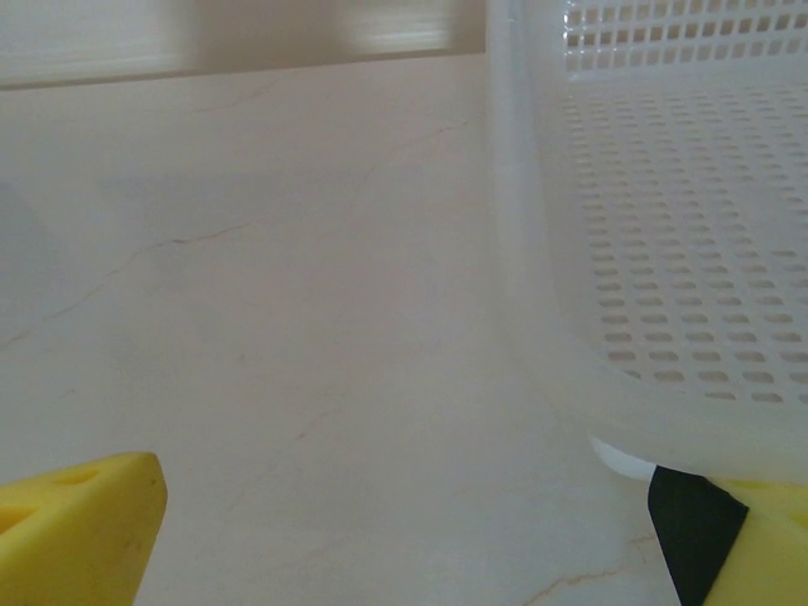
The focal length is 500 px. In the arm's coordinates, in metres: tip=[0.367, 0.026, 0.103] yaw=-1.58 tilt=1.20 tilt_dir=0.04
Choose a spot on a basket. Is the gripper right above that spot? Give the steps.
Basket: at (649, 120)
Where the gripper would land: (442, 590)
Offset right in the picture ~ 0.142 m
Offset up in the picture ~ 0.252 m
Picture right, in the arm's axes = (cos(yaw), sin(yaw)) = (cos(-1.58), sin(-1.58)) = (-0.009, -1.000)
Picture up, in the arm's axes = (-sin(yaw), cos(yaw)) = (1.000, -0.009)
Move = offset right * picture right + offset up * picture up = 0.142 * (-0.009, -1.000) + 0.252 * (1.000, -0.009) = (0.251, -0.144) m
Goal = tip + move = (0.367, 0.026) + (0.251, -0.144) = (0.618, -0.118) m
Length of the move = sqrt(0.251**2 + (-0.144)**2) = 0.289 m
Lined up (within 0.02 m)? 0.289 >= 0.02, so no
